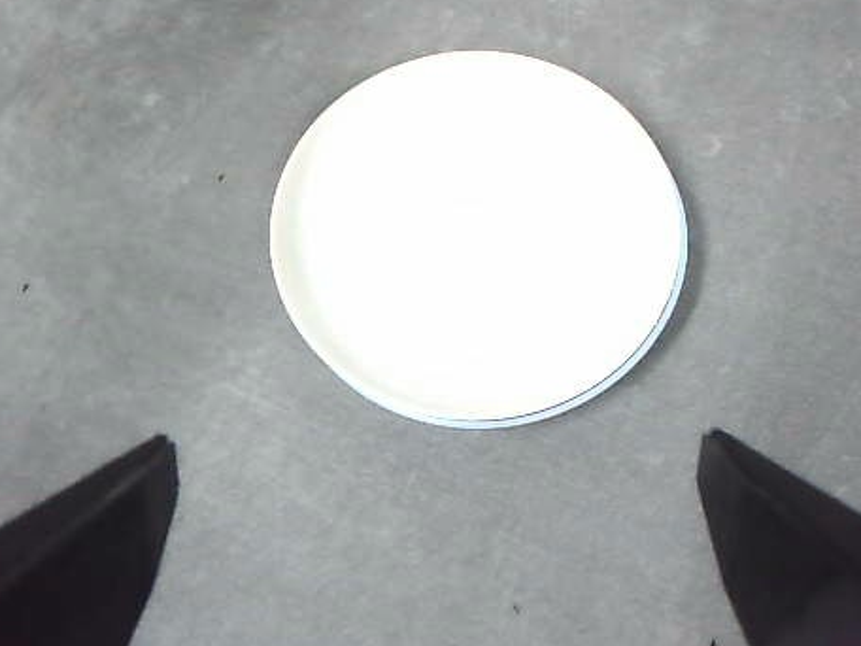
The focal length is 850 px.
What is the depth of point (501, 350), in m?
0.418
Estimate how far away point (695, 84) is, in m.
0.481
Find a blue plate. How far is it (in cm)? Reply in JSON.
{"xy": [673, 312], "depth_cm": 42.1}
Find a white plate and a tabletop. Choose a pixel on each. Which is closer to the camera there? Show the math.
White plate: at (478, 233), depth ≈ 45.0 cm
Tabletop: at (48, 89), depth ≈ 53.7 cm
Depths: 45.0 < 53.7
Closer: white plate
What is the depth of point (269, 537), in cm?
39.5
